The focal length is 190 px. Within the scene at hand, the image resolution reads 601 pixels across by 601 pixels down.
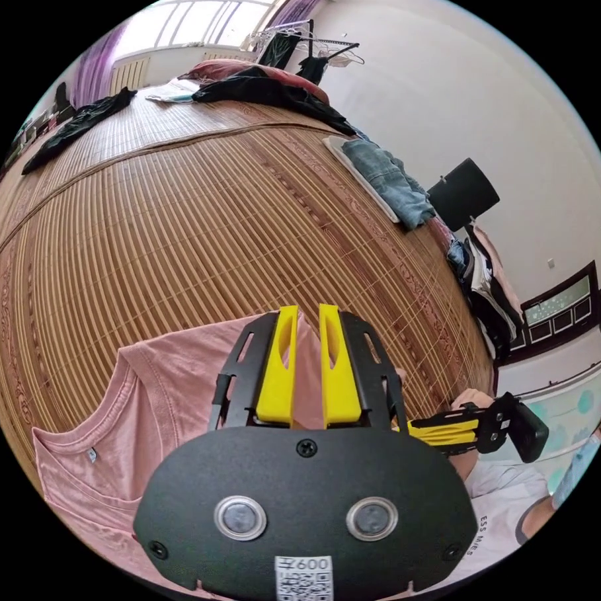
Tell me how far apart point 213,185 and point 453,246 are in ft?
4.560

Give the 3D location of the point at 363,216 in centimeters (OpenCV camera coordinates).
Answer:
(21.3, -28.7, 57.7)

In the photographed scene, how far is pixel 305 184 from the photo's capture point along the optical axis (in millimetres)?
527

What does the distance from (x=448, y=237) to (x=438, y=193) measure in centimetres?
239.7

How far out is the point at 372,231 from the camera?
1.854ft

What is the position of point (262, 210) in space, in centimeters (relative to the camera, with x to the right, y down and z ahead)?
(-9.8, -23.1, 44.6)

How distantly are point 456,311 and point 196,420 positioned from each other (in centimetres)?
105.1

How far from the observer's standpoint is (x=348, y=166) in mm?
656

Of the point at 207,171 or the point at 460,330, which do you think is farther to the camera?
the point at 460,330

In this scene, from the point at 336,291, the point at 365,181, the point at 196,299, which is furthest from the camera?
the point at 365,181

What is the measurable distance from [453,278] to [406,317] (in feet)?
2.212

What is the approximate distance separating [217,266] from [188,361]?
19.3 centimetres

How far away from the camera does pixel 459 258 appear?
2.894 ft

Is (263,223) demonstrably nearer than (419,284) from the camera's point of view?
Yes

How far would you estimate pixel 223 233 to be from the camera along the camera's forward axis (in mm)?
388

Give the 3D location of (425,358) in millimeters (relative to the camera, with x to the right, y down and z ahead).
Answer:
(395, 182, 492)

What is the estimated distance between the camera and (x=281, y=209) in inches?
18.41

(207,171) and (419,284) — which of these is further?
(419,284)

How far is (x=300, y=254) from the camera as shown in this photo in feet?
1.447

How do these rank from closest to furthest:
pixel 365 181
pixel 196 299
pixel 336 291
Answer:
pixel 196 299
pixel 336 291
pixel 365 181

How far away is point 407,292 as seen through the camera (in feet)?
1.778

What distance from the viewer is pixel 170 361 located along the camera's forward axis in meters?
0.253

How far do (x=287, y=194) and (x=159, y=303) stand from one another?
0.436 metres
